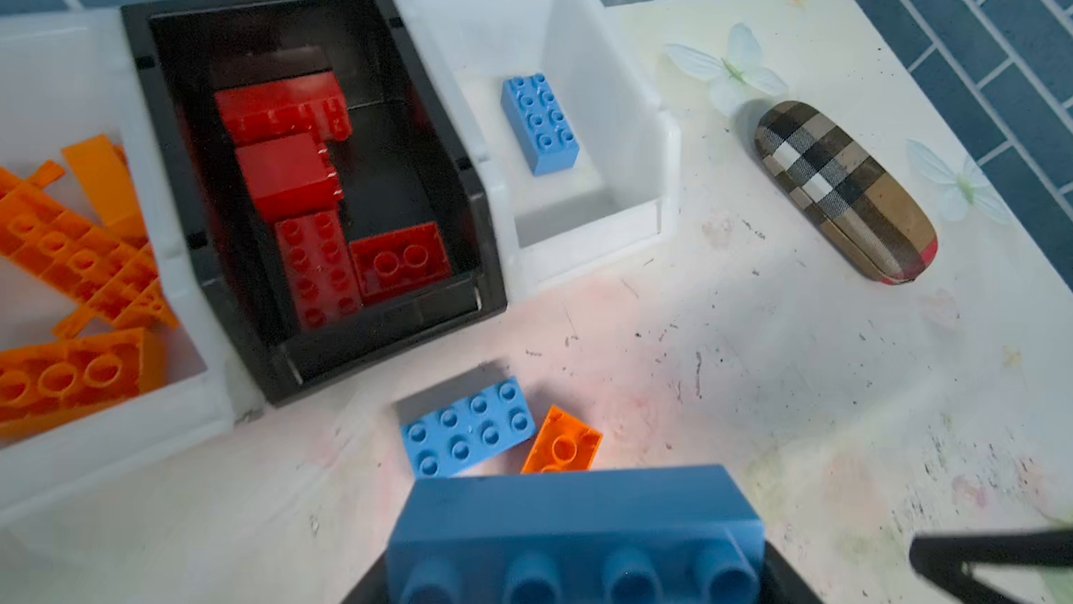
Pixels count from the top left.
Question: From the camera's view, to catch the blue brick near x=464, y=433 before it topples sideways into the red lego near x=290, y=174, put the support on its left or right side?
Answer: left

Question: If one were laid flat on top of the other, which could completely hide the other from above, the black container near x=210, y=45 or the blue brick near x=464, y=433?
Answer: the black container

